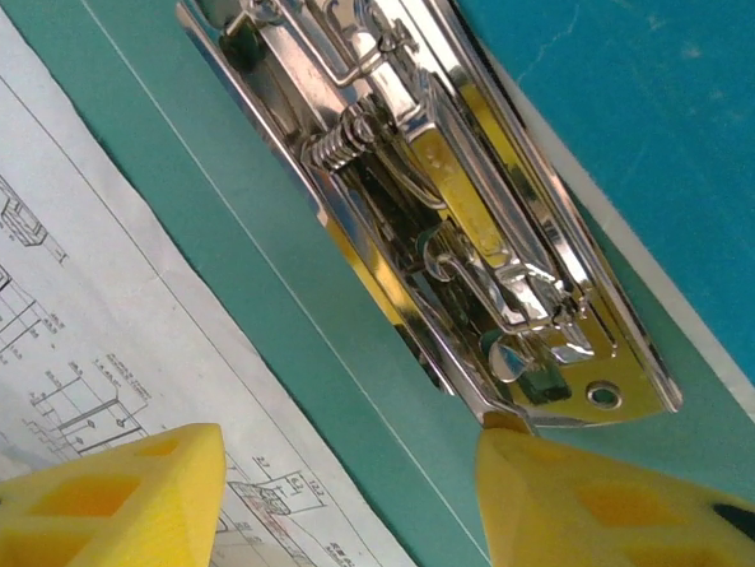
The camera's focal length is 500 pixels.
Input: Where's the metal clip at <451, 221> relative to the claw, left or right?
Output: right
